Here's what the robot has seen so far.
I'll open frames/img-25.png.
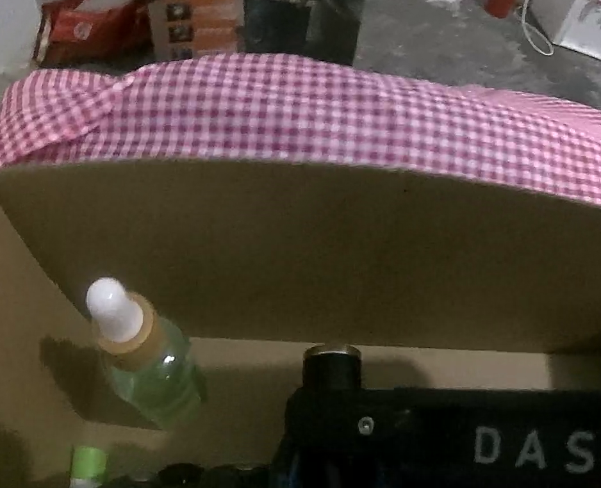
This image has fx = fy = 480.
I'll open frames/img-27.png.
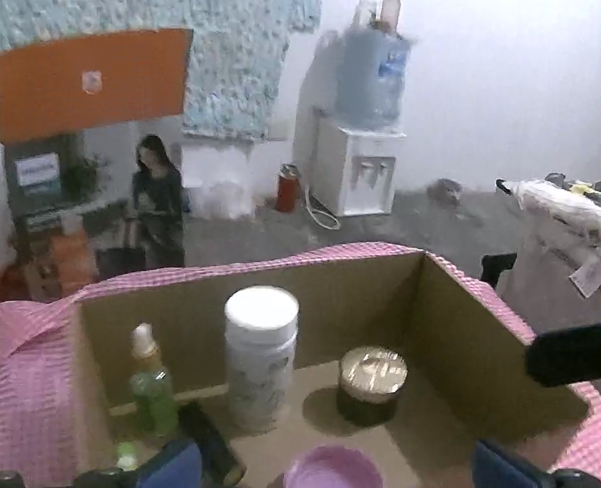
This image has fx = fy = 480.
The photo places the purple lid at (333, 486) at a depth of 31.8cm.
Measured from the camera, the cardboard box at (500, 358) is 34.8cm away.
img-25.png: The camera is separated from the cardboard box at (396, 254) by 15.8cm.
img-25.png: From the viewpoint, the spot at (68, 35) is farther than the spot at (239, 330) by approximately 75.3cm.
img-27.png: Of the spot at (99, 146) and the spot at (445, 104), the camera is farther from the spot at (445, 104).
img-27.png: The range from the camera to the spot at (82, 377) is 28.2cm.
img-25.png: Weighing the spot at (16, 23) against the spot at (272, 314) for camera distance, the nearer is the spot at (272, 314).
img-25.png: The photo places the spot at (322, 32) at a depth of 96.4cm.
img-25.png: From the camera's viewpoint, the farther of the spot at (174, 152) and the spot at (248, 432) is the spot at (174, 152).
